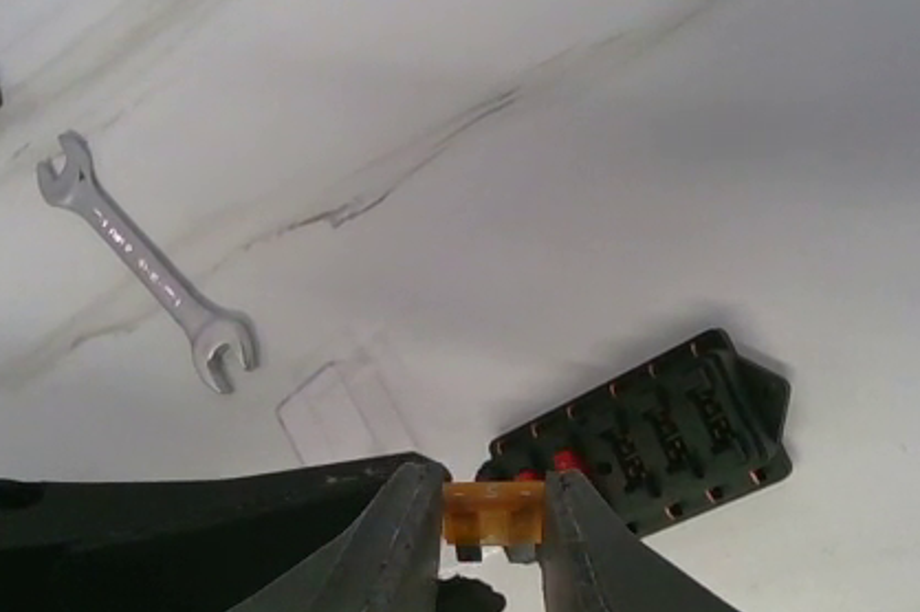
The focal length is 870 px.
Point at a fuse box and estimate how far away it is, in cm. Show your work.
Pixel: (648, 443)
Edge pixels: (609, 381), (681, 523)
Size in pixels = sqrt((681 - 609)^2 + (523 - 381)^2) = 159 px
Physical size ≈ 5.1 cm
Distance from the camera = focal length * physical size / size in pixels = 870 * 5.1 / 159 = 27.9 cm
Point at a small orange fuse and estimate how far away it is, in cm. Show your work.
Pixel: (487, 516)
Edge pixels: (492, 482), (496, 546)
Size in pixels = sqrt((496 - 492)^2 + (546 - 482)^2) = 64 px
Physical size ≈ 1.2 cm
Distance from the camera = focal length * physical size / size in pixels = 870 * 1.2 / 64 = 16.3 cm
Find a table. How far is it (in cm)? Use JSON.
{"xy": [789, 113], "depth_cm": 26.7}
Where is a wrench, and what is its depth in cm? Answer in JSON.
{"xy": [150, 287], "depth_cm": 40.1}
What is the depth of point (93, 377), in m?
0.430
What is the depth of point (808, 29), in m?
0.263
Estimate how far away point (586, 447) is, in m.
0.276
